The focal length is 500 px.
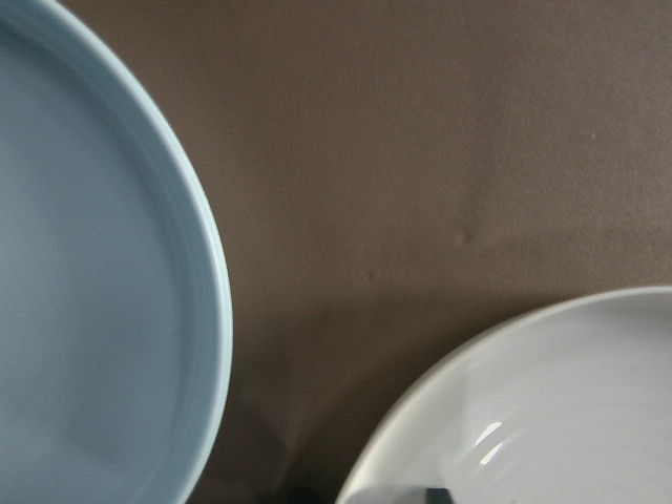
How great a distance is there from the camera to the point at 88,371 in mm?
136

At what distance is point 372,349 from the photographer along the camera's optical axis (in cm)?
14.7

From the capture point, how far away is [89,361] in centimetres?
13.6

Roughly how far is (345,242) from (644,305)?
8.3cm

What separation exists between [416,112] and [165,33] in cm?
7.1

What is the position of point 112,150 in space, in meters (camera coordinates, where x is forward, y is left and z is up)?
(0.128, 0.058, 0.029)

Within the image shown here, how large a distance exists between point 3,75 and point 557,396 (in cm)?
17.2

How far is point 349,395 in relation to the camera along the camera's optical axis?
0.489ft

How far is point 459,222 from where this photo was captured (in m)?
0.143

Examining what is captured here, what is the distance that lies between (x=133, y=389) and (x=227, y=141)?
74 millimetres

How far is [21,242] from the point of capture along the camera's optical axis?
130mm

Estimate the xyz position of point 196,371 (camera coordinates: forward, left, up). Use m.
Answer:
(0.135, 0.038, -0.030)

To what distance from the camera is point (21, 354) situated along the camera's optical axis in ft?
0.440

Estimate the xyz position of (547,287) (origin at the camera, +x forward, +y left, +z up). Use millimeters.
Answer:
(148, -63, -8)

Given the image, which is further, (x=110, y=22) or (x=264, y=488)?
(x=264, y=488)

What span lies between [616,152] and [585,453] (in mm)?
89

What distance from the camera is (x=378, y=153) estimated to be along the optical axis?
0.456 feet

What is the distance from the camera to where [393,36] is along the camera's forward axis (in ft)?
0.442

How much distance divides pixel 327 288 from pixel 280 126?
4.7cm
